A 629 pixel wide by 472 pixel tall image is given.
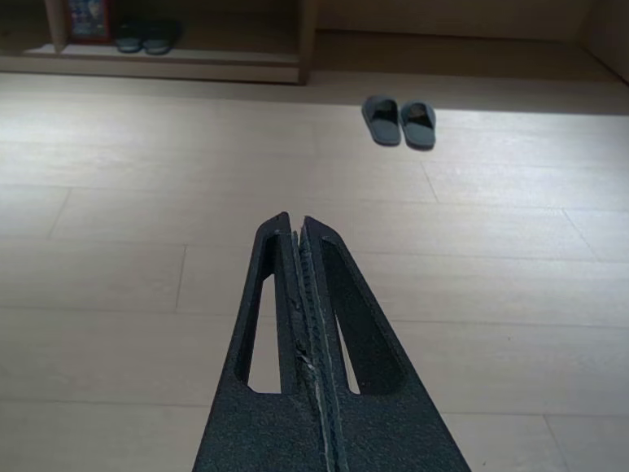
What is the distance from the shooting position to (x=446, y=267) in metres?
1.149

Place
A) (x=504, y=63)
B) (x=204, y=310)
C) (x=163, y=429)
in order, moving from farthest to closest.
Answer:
(x=504, y=63) > (x=204, y=310) > (x=163, y=429)

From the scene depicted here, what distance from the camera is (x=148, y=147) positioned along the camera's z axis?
1375 millimetres

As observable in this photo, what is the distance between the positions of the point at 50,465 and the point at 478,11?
2.180 metres

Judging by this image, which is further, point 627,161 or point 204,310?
point 627,161

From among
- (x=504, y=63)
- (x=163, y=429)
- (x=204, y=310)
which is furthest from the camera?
(x=504, y=63)

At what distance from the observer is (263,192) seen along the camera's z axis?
4.211 feet

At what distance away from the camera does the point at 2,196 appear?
115.3cm

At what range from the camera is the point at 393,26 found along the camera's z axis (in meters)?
2.198

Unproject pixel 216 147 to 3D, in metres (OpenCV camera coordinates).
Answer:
(-0.269, -0.239, 1.412)

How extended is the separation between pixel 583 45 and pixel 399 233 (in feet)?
5.182

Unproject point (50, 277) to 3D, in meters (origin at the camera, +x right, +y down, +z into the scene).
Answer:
(-0.520, 0.082, 0.983)

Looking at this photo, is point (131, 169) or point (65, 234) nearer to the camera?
point (65, 234)

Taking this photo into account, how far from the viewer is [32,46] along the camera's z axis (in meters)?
1.646

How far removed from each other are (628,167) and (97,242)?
1431 millimetres

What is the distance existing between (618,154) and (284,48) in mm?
1077

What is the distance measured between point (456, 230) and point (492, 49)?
4.048 ft

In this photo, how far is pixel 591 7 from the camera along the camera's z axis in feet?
7.248

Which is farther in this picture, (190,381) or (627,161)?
(627,161)

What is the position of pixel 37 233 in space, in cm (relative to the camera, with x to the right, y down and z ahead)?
(-59.5, -0.7, 107.2)

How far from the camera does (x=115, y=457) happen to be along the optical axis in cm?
73.3

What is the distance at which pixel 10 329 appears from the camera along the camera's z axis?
877 millimetres

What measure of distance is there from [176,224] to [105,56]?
0.830m
